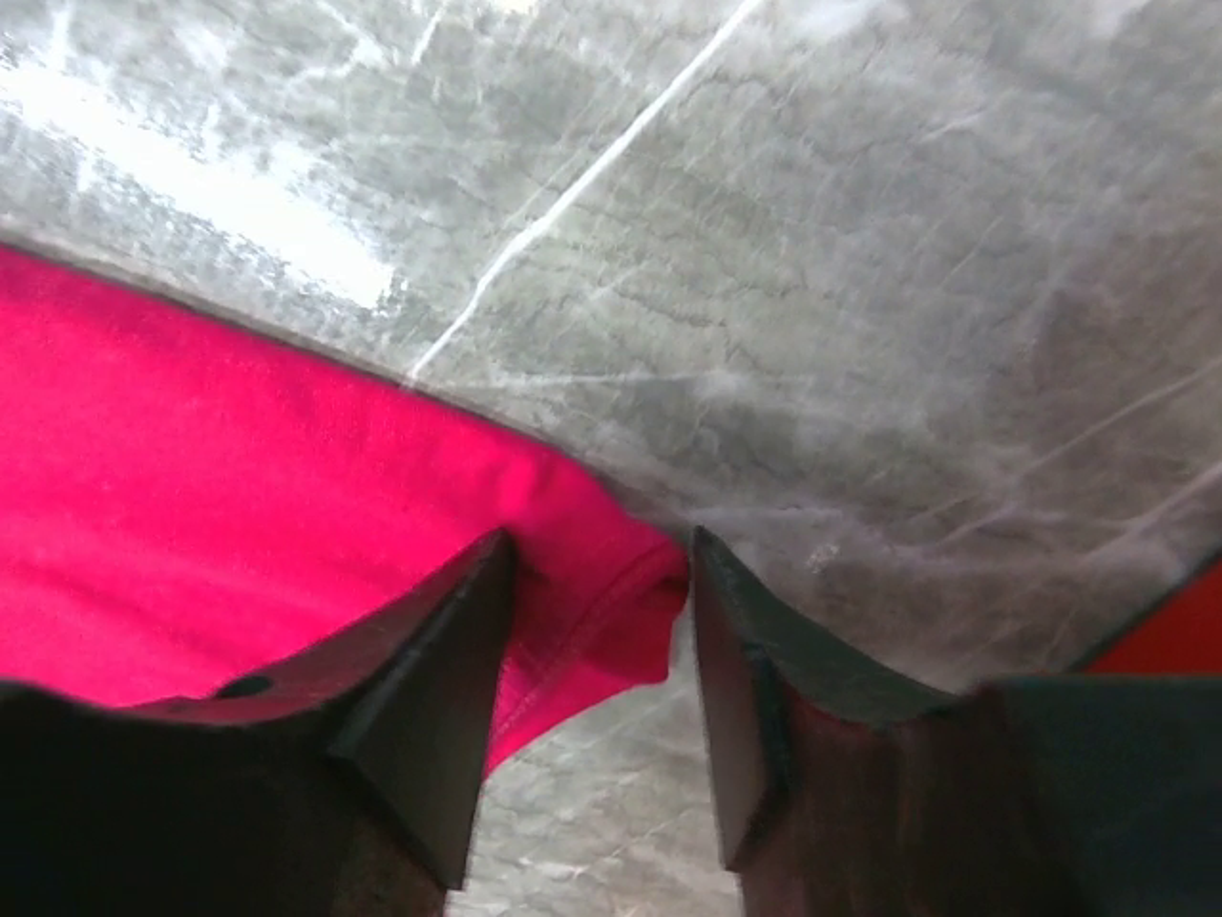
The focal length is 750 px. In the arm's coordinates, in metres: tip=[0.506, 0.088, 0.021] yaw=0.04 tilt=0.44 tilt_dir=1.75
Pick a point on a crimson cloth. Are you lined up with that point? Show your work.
Crimson cloth: pixel (222, 491)
Going straight down, the gripper lands at: (599, 547)
Offset right in the picture ~ -0.075 m
Offset up in the picture ~ 0.012 m
Picture right, in the arm's axes = (cos(yaw), sin(yaw)) = (cos(0.04), sin(0.04)) = (0.999, 0.040)
Picture up, in the arm's axes = (-sin(yaw), cos(yaw)) = (-0.040, 0.999)
Move = offset right * picture right + offset up * picture up = -0.075 * (0.999, 0.040) + 0.012 * (-0.040, 0.999) = (-0.075, 0.009) m
Goal = tip + move = (0.506, 0.088) + (-0.075, 0.009) = (0.431, 0.097) m
Distance to move = sqrt((-0.075)**2 + 0.009**2) = 0.076 m
Lined up (within 0.02 m)? 0.076 >= 0.02, so no
